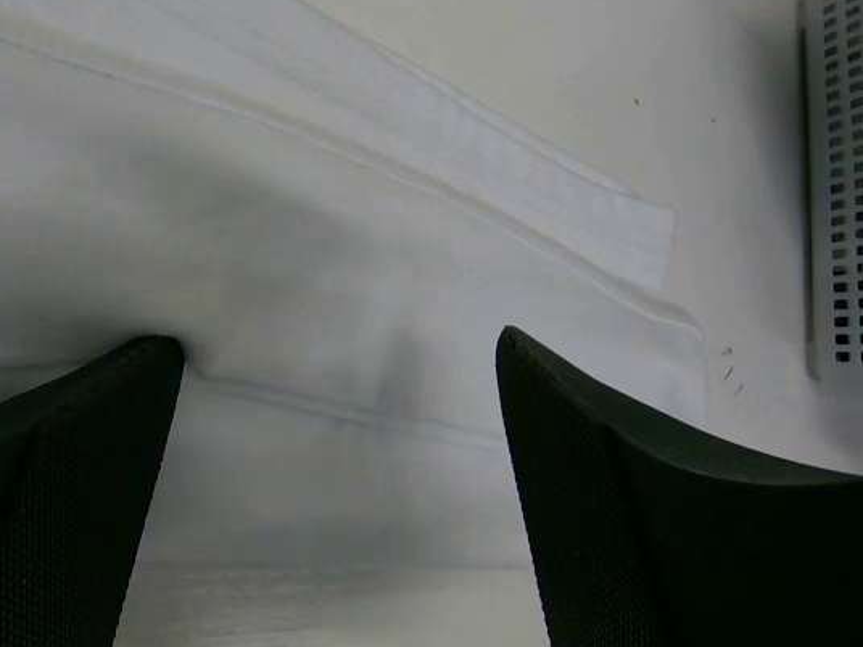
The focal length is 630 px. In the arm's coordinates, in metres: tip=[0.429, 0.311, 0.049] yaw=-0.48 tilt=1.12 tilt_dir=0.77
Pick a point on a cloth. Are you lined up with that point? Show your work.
Cloth: at (107, 142)
Going straight down, the gripper lands at: (274, 342)
Error right in the image: about -0.049 m
Error up in the image: about 0.048 m
Image right, in the arm's axes = (cos(yaw), sin(yaw)) = (cos(-0.48), sin(-0.48)) = (0.887, -0.462)
Image up, in the arm's axes = (-sin(yaw), cos(yaw)) = (0.462, 0.887)
Move = error right * image right + error up * image up = -0.049 * (0.887, -0.462) + 0.048 * (0.462, 0.887) = (-0.021, 0.065) m
Goal = tip + move = (0.429, 0.311) + (-0.021, 0.065) = (0.408, 0.376) m
Distance to move = sqrt((-0.021)^2 + 0.065^2) = 0.068 m
Lined up (within 0.02 m)? 0.068 >= 0.02, so no
